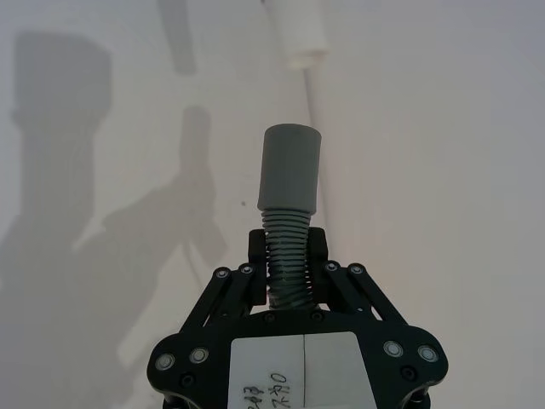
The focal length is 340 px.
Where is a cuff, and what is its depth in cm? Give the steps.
Position in the image: (289, 166)
Edges: (286, 208), (293, 123)
Span in pixels = sqrt((293 - 286)**2 + (208 - 123)**2) = 85 px
Actual span ~ 4.3 cm
Distance from the camera = focal length * actual span / span in pixels = 340 * 4.3 / 85 = 17.2 cm
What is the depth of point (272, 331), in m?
0.12
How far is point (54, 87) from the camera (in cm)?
21.6
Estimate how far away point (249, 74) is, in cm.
32.9
